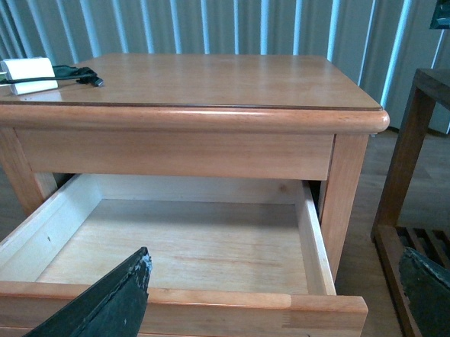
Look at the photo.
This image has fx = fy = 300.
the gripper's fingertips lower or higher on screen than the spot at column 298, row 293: Higher.
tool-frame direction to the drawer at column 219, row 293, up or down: Down.
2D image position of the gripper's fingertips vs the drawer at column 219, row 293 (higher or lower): Higher.
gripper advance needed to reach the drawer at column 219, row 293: 8.3 cm.
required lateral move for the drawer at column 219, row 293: Left.
